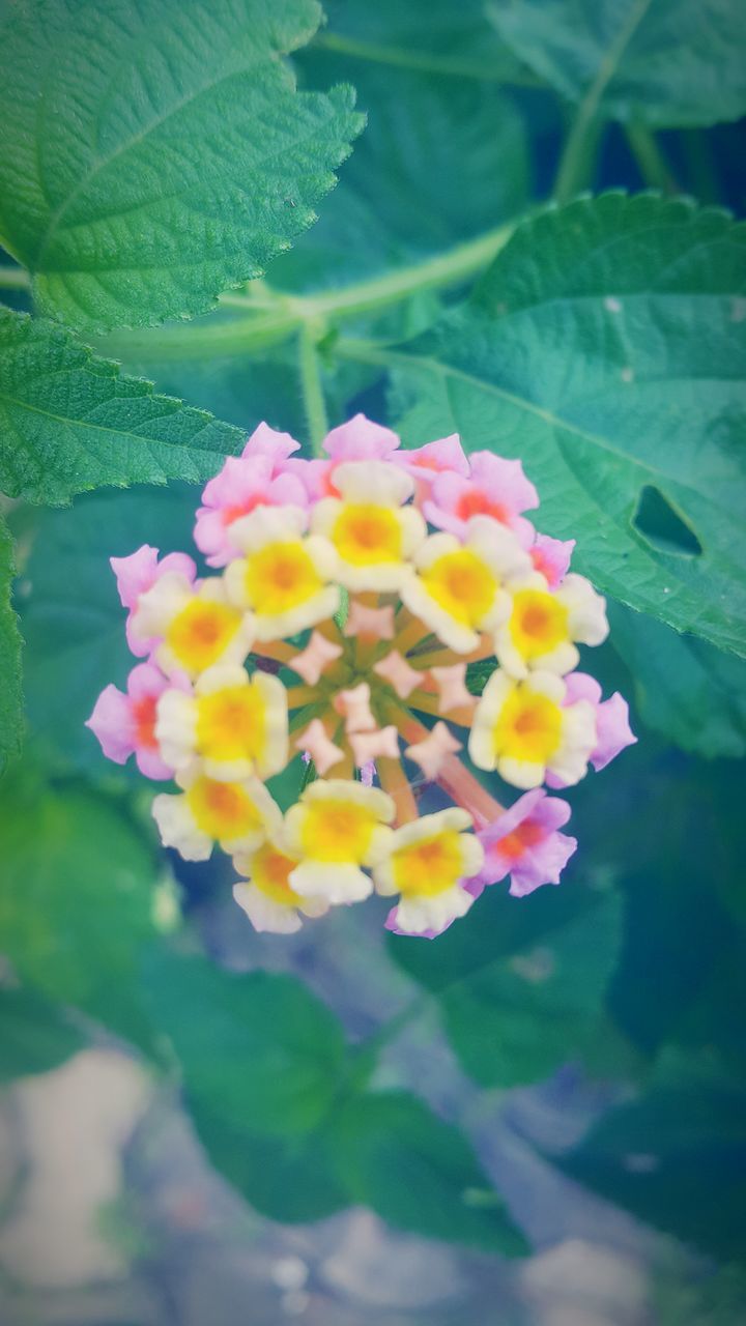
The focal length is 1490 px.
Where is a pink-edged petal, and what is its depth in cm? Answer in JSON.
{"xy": [612, 730], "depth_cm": 8.9}
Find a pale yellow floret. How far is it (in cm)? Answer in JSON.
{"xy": [280, 573], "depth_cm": 8.5}
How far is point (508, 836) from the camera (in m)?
0.088
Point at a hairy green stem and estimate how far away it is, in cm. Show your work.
Position in the image: (302, 307)
Opposite edges: (103, 350), (513, 231)
Apparent span = sqrt((513 - 103)**2 + (350 - 231)**2) = 427 px
Real span ~ 3.5 cm
Distance from the camera = focal length * real span / apparent span = 1490 * 3.5 / 427 = 12.2 cm
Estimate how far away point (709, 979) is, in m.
0.147
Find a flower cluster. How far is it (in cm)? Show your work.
Position in the image: (364, 678)
Opposite edges: (212, 479), (527, 893)
Apparent span = sqrt((527 - 212)**2 + (893 - 479)**2) = 520 px
Real span ~ 3.0 cm
Distance from the camera = focal length * real span / apparent span = 1490 * 3.0 / 520 = 8.6 cm
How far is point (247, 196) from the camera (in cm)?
9.7
